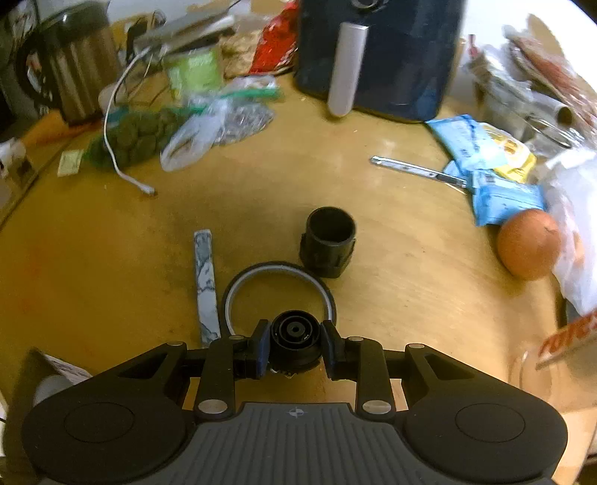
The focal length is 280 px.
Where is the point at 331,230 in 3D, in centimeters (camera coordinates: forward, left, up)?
(22.5, -2.9, 2.5)

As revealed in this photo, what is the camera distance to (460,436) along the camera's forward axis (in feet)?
0.135

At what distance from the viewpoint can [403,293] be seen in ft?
0.763

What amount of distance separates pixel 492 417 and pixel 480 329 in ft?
0.704

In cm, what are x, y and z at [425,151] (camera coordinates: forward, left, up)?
(34.6, -18.3, 15.4)

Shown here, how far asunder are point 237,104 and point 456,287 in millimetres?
352

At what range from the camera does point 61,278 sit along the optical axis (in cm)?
22.5

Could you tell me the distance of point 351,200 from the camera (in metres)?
0.287

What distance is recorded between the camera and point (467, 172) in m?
0.305

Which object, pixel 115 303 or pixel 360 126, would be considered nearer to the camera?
pixel 115 303

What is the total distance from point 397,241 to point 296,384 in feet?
0.538

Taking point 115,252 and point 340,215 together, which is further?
point 115,252

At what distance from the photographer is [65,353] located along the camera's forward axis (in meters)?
0.186

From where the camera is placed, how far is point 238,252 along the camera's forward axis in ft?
0.817

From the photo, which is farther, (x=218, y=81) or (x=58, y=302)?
(x=218, y=81)

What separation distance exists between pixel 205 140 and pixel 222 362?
307 mm

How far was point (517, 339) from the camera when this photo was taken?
0.676 ft
